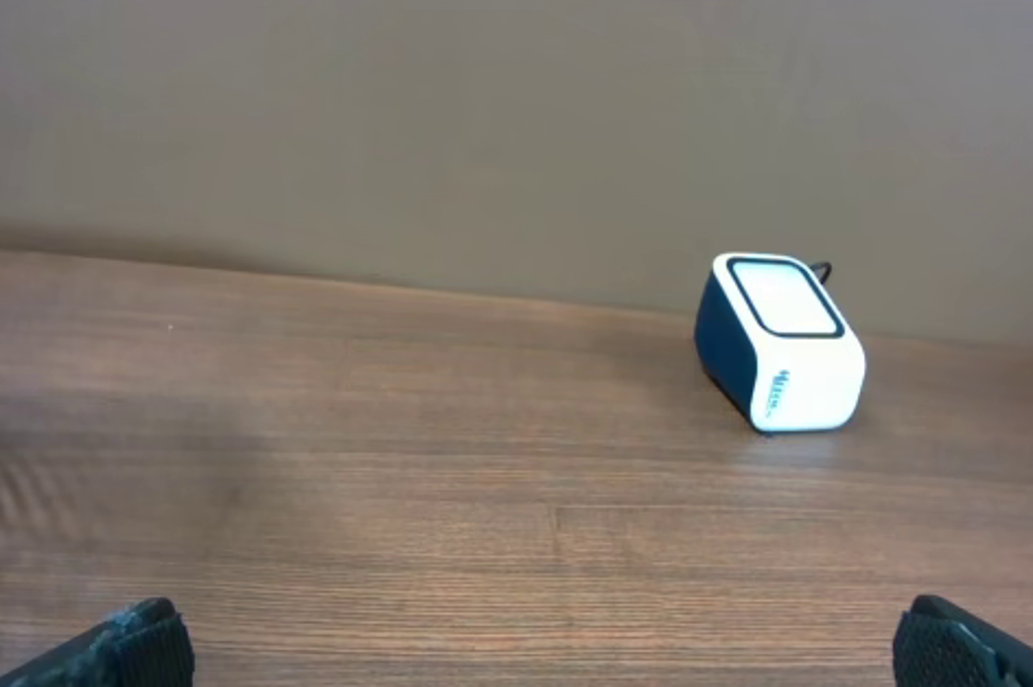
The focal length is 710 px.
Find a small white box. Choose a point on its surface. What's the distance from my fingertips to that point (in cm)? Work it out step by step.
Where the fingertips would meet: pixel (541, 636), depth ~ 9.5 cm
Small white box: pixel (784, 342), depth ~ 47.6 cm
Ahead = object depth - fingertip depth = 47.6 - 9.5 = 38.1 cm
Right of the fingertips ~ 15.9 cm
Down from the fingertips ~ -6.3 cm
Distance = sqrt(ahead**2 + right**2 + down**2) = sqrt(38.1**2 + 15.9**2 + (-6.3)**2) = 41.8 cm
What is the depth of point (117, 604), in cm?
29.1
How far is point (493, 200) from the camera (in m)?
0.594
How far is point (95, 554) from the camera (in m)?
0.311
